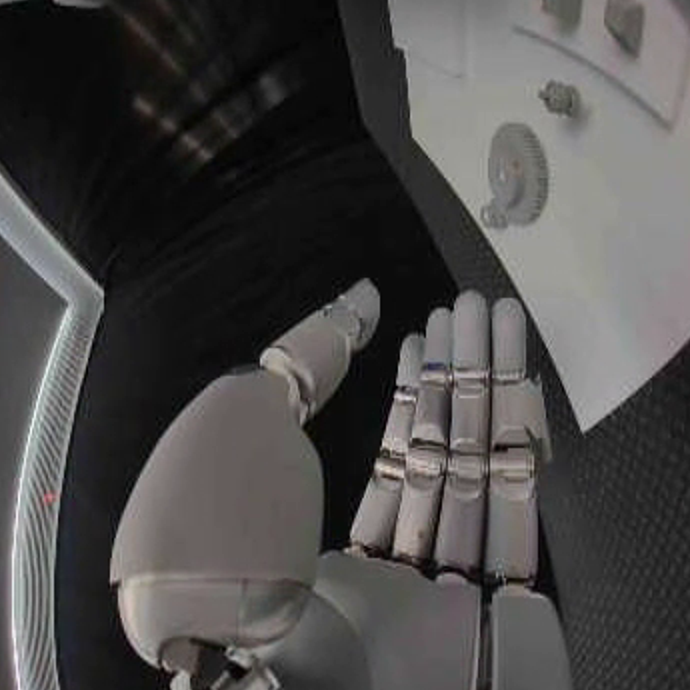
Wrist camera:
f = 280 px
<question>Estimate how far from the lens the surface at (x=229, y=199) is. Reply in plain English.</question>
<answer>Roughly 5.3 ft.</answer>
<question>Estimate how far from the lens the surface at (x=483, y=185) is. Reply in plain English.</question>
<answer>Roughly 0.8 ft.</answer>
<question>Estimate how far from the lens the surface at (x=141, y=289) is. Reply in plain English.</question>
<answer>Roughly 4.9 ft.</answer>
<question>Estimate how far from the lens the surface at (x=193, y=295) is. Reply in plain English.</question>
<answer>Roughly 4.6 ft.</answer>
